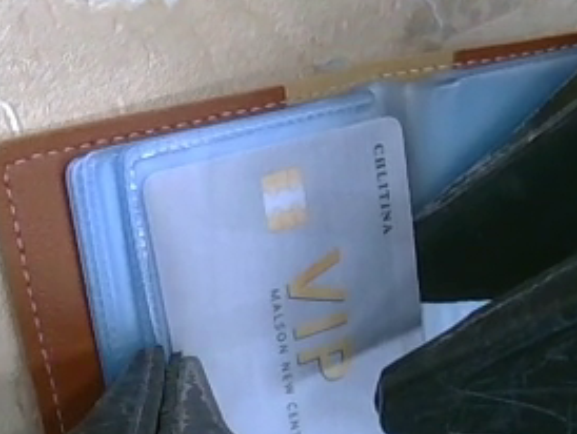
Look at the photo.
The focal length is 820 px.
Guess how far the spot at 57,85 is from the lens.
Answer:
Depth: 5.4 inches.
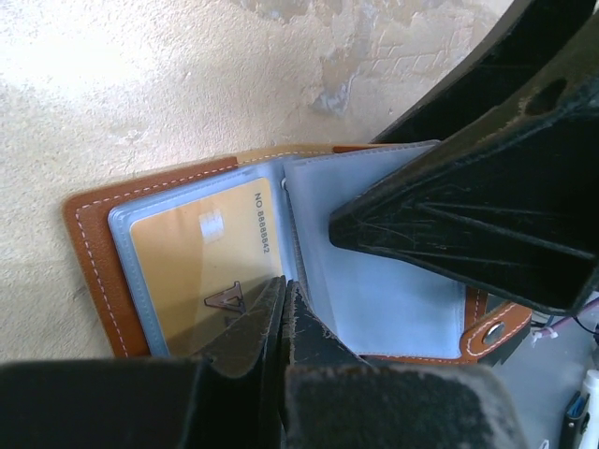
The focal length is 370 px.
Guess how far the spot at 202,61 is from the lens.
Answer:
Depth: 4.7 inches.
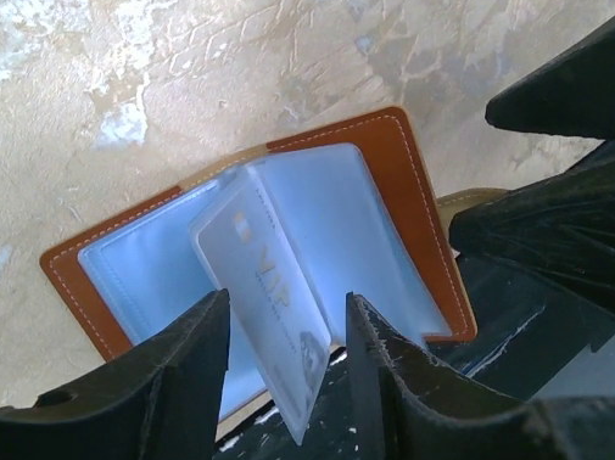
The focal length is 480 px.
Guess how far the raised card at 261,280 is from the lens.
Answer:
Depth: 6.8 inches.
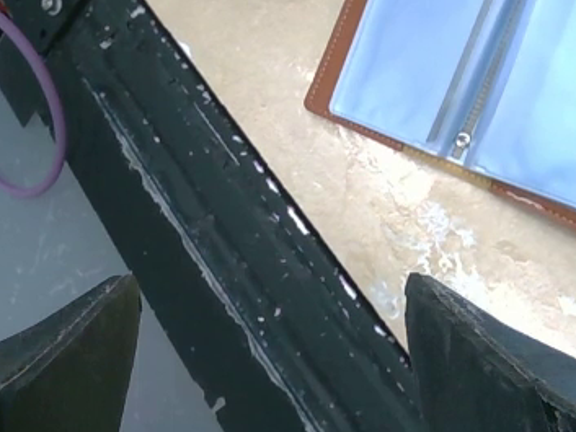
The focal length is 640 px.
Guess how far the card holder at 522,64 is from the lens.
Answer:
Depth: 10.1 inches.
